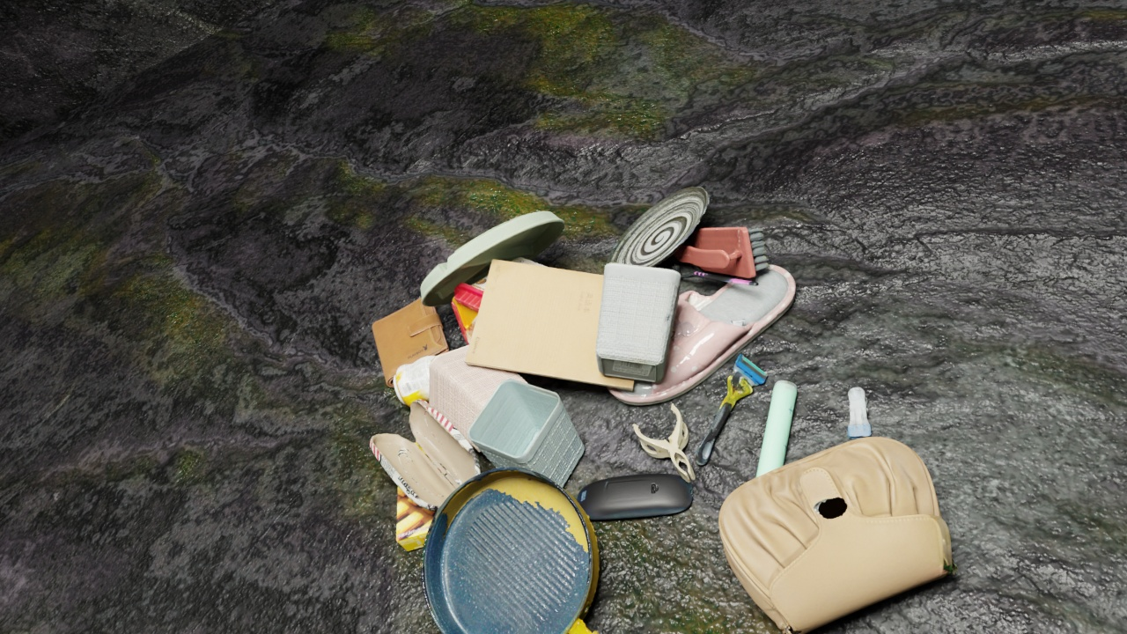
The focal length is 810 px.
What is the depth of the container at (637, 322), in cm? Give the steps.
Edges: (643, 266), (627, 378)
Real size across the view ≈ 13.5 cm
Size in pixels = sqrt((643 - 627)^2 + (378 - 266)^2) = 113 px
Distance from the camera = focal length * real size / size in pixels = 810 * 13.5 / 113 = 96.8 cm
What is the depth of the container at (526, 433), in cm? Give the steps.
Edges: (474, 420), (583, 454)
Real size across the view ≈ 13.4 cm
Size in pixels = sqrt((583 - 474)^2 + (454 - 420)^2) = 114 px
Distance from the camera = focal length * real size / size in pixels = 810 * 13.4 / 114 = 95.2 cm
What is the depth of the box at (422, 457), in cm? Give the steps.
Edges: (375, 434), (437, 507)
Real size across the view ≈ 11.5 cm
Size in pixels = sqrt((437 - 375)^2 + (507 - 434)^2) = 96 px
Distance from the camera = focal length * real size / size in pixels = 810 * 11.5 / 96 = 97.0 cm
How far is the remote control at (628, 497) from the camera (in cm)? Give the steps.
Edges: (577, 499), (692, 488)
Real size across the view ≈ 13.0 cm
Size in pixels = sqrt((692 - 577)^2 + (499 - 488)^2) = 116 px
Distance from the camera = focal length * real size / size in pixels = 810 * 13.0 / 116 = 90.8 cm
